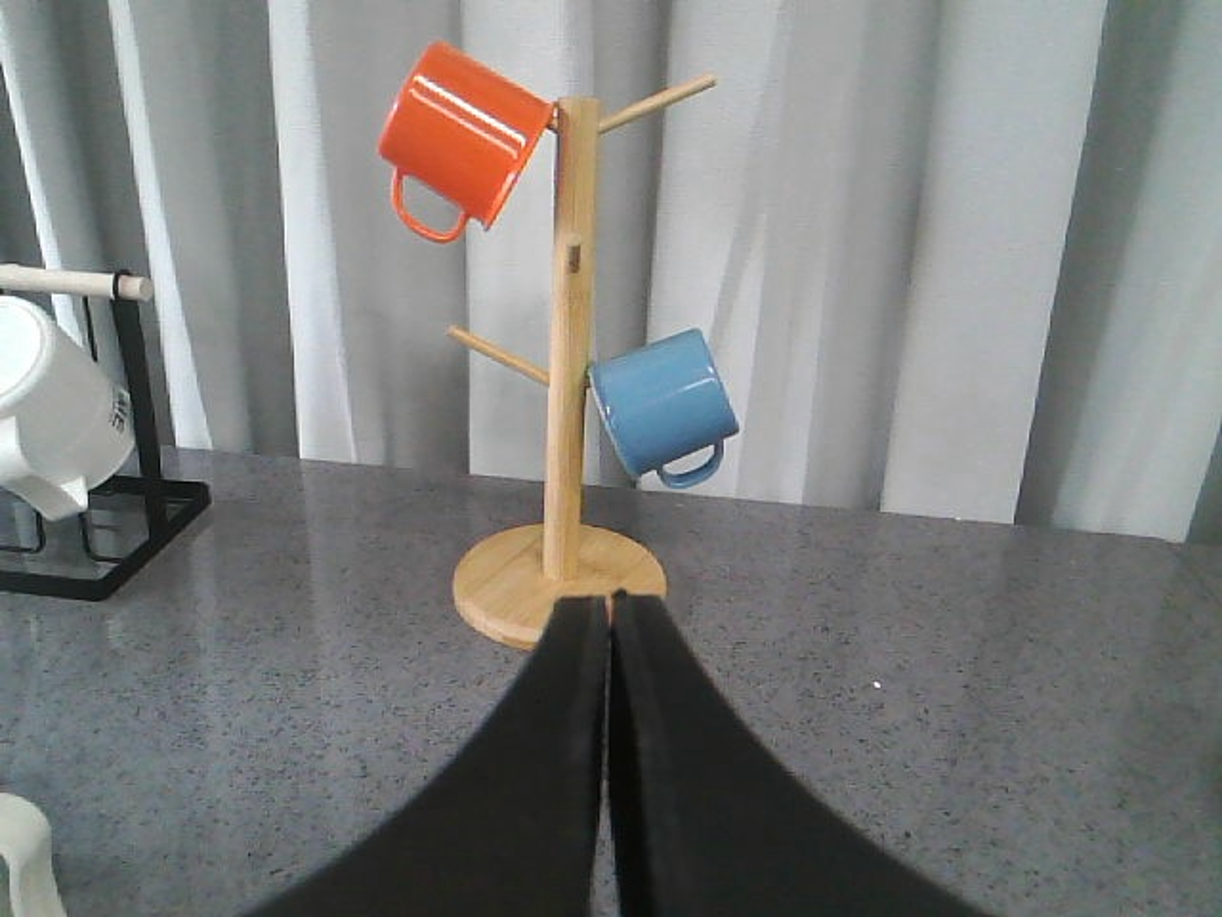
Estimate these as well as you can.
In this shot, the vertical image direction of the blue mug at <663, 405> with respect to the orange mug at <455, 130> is down.
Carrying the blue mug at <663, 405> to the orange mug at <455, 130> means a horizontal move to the left in the frame.
